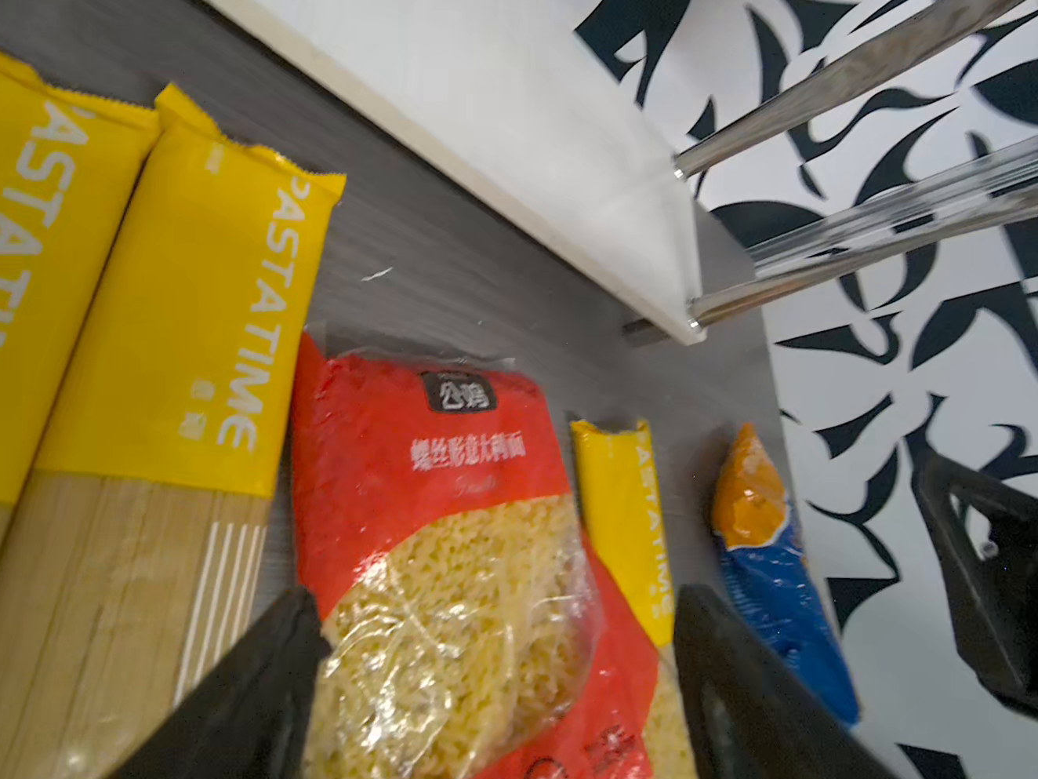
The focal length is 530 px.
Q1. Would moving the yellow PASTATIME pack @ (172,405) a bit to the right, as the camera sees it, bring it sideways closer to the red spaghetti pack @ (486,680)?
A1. Yes

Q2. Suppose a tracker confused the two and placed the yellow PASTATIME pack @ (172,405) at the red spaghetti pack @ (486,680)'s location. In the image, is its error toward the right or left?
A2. Right

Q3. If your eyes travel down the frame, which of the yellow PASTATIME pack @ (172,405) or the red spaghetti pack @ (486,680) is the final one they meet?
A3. The red spaghetti pack

